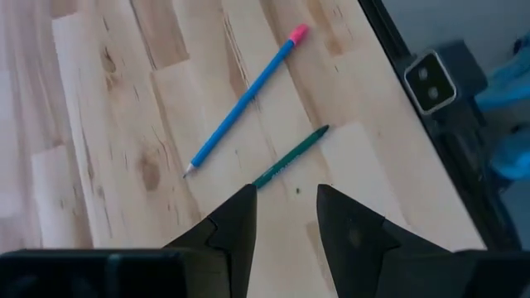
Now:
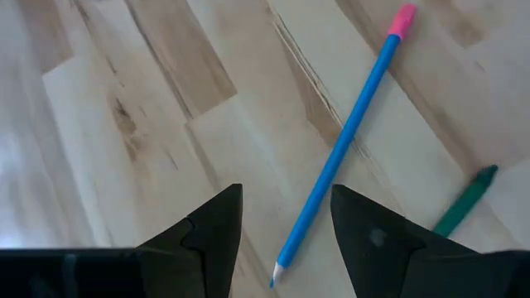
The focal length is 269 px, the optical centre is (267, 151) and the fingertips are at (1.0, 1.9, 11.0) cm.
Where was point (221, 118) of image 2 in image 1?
[175, 73]
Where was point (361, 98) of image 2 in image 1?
[262, 73]
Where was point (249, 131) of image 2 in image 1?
[191, 83]
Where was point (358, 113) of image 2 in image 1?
[258, 82]
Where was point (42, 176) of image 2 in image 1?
[41, 92]
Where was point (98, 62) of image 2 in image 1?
[96, 19]
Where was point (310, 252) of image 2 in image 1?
[213, 160]
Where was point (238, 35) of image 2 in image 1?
[197, 21]
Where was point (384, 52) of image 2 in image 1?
[283, 49]
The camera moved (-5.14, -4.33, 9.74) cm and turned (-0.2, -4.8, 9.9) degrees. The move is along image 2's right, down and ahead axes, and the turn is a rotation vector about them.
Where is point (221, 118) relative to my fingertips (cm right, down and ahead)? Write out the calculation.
Same point in image 1: (175, 73)
Lens distortion: small
With the camera's turn undone = (175, 73) rotated by (0.2, 4.8, -9.9) degrees = (188, 89)
Parallax in x = 188 - 221 = -33 px
Pixels from centre = 188 - 267 = -79 px
Depth = (focal length · move right - pixels from centre · move ahead) / parallax = (269 · (-5.14) - (-79) · 9.74) / (-33) = (-1382.66 - (-769.46)) / (-33) = -613.2 / (-33) = 18.6 cm
Right of the camera = (x - centre x) · depth / focal length = (221 - 267) · 18.6 / 269 = -3.2 cm
Down from the camera = (y - centre y) · depth / focal length = (118 - 151) · 18.6 / 269 = -2.3 cm
Offset = (right, down, depth) - fingertips = (-3.2, -2.3, 18.6) - (1.0, 1.9, 11.0) = (-4.2, -4.2, 7.6) cm
Is that point where the fingertips would close? no
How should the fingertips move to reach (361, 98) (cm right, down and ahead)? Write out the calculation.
Same point in image 1: (262, 73)
Lens distortion: small
With the camera's turn undone = (262, 73) rotated by (0.2, 4.8, -9.9) degrees = (271, 72)
Parallax in x = 271 - 361 = -90 px
Pixels from centre = 271 - 267 = 4 px
Depth = (focal length · move right - pixels from centre · move ahead) / parallax = (269 · (-5.14) - 4 · 9.74) / (-90) = (-1382.66 - 38.96) / (-90) = -1421.62 / (-90) = 15.8 cm
Right of the camera = (x - centre x) · depth / focal length = (361 - 267) · 15.8 / 269 = 5.5 cm
Down from the camera = (y - centre y) · depth / focal length = (98 - 151) · 15.8 / 269 = -3.1 cm
Offset = (right, down, depth) - fingertips = (5.5, -3.1, 15.8) - (1.0, 1.9, 11.0) = (4.5, -5.0, 4.8) cm
Is that point where the fingertips would close? no
